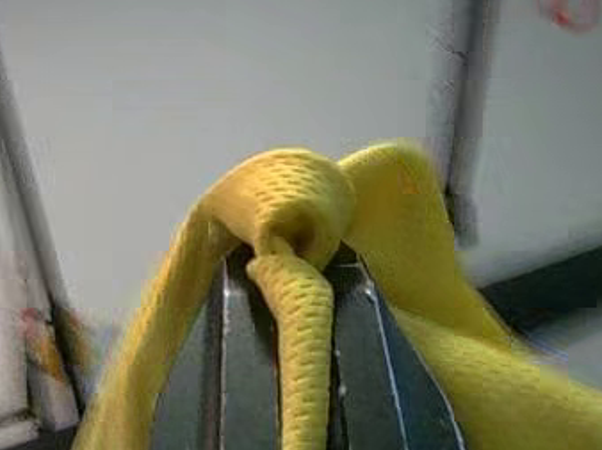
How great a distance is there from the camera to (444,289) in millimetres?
112

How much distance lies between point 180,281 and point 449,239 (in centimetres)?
4.2

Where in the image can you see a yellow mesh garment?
(423,345)

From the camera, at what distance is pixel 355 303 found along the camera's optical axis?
0.08 metres

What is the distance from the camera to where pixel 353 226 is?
0.11 metres

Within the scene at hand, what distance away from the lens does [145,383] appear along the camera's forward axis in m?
0.10

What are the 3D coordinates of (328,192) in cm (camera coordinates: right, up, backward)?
(0.3, 0.4, -9.1)

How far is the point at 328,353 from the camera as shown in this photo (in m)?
0.08

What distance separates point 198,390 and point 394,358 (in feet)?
0.07

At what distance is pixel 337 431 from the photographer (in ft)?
0.23

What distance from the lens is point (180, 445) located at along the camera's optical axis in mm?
68

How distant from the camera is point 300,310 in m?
0.08

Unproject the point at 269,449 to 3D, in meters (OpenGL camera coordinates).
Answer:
(-0.003, -0.020, -0.068)
